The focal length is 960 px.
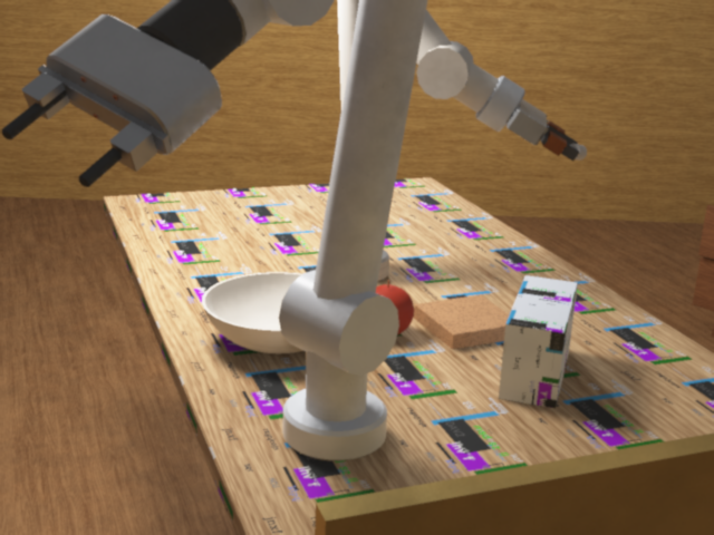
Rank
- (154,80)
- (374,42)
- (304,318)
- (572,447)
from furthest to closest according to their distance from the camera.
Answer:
(572,447), (304,318), (374,42), (154,80)

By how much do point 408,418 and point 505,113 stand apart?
47.9cm

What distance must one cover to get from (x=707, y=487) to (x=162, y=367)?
1969mm

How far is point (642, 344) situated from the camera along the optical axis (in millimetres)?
1296

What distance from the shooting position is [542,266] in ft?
5.154

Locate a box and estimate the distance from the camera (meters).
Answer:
[538, 341], 1.096 meters

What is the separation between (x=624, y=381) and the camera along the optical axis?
46.86 inches

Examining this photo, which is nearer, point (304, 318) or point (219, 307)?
point (304, 318)

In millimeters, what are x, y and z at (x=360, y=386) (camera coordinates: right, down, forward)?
(4, 123, 998)

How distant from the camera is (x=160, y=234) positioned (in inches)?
64.83

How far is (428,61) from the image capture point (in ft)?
4.329

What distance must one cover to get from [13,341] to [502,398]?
186.2 cm

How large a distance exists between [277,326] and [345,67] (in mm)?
385

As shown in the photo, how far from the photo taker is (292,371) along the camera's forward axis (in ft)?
3.871

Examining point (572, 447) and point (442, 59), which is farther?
point (442, 59)

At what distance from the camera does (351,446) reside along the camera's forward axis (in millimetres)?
985

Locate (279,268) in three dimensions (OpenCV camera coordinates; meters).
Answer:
(-0.122, 0.001, 1.517)

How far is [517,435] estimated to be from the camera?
1.057 m
